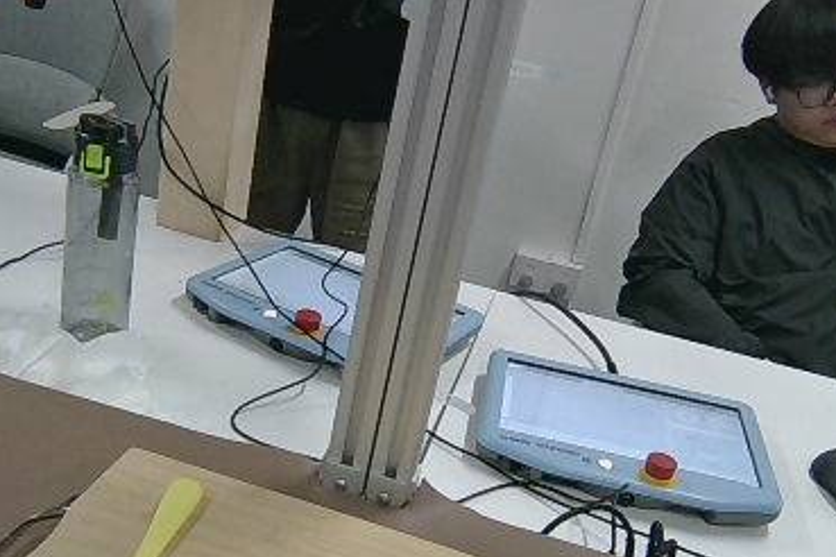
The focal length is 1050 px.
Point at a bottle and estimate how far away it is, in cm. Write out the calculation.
Location: (103, 189)
Opposite edges: (66, 226), (134, 229)
Span in pixels = sqrt((134 - 66)**2 + (229 - 226)**2) = 68 px
Actual span ~ 6.5 cm
Distance = focal length * actual span / span in pixels = 1050 * 6.5 / 68 = 100.4 cm
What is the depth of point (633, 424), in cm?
109.2
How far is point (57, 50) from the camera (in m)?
2.43
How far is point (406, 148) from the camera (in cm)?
63.4
